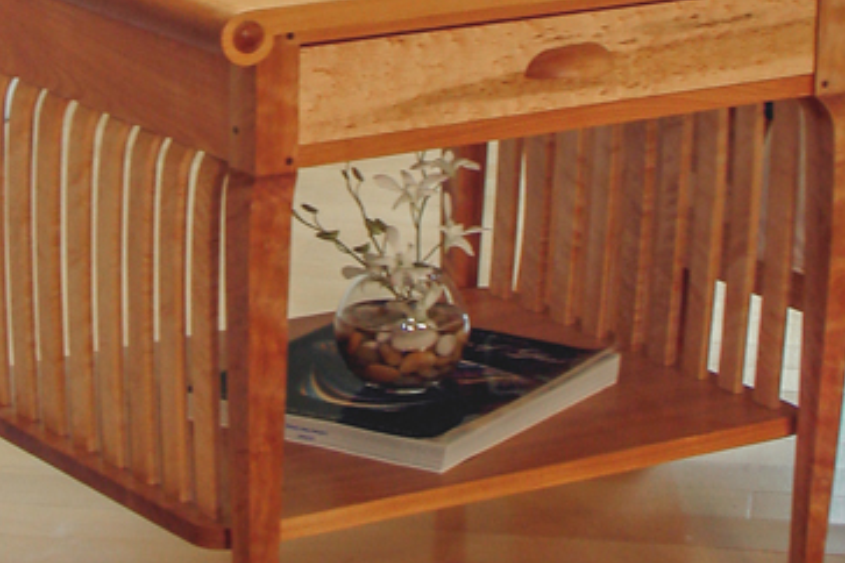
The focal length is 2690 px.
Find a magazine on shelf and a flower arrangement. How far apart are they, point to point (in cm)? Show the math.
Magazine on shelf: at (445, 408), depth ≈ 211.1 cm
Flower arrangement: at (401, 280), depth ≈ 214.8 cm
Difference across the image ≈ 10.4 cm
Depth difference = 214.8 − 211.1 = 3.7 cm
Straight-line distance = √(difference across the image² + depth difference²) = √(10.4² + 3.7²) = 11.0 cm
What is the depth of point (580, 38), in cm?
194.5
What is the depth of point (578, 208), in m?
2.38
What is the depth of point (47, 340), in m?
2.08
